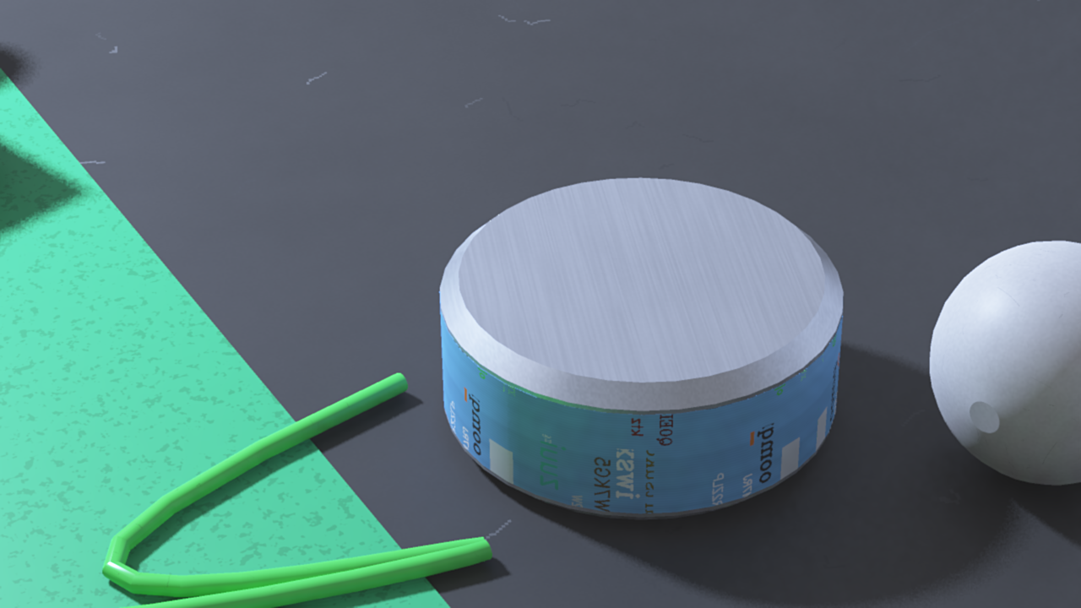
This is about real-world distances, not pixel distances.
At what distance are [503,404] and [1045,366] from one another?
0.108 m

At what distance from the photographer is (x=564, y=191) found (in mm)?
548

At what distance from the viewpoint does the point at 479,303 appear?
20.17 inches

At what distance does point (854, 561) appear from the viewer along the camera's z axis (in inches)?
19.59

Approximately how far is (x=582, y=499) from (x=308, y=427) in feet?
0.212

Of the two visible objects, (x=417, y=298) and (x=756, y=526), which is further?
(x=417, y=298)

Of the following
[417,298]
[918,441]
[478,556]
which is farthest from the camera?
[417,298]

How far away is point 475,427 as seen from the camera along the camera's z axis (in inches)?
20.20

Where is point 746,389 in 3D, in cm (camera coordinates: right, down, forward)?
(4.1, 1.7, 49.2)

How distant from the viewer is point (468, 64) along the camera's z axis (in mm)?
668

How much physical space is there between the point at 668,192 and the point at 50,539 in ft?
0.502

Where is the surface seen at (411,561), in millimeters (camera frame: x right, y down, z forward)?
(-26, 51, 491)

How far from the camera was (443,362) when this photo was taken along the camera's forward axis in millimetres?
524

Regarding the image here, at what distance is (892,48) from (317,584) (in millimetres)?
264

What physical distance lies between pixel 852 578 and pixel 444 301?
102 millimetres

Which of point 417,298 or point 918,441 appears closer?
point 918,441

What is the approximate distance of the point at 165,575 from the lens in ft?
1.603

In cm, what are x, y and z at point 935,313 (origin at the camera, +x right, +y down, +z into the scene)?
(9.1, 0.2, 56.9)

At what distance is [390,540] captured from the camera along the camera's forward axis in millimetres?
503

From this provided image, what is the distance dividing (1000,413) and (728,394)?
0.178 feet

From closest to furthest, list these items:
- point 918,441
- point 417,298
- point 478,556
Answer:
point 478,556
point 918,441
point 417,298

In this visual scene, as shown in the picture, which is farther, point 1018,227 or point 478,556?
point 1018,227

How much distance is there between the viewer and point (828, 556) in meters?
0.499
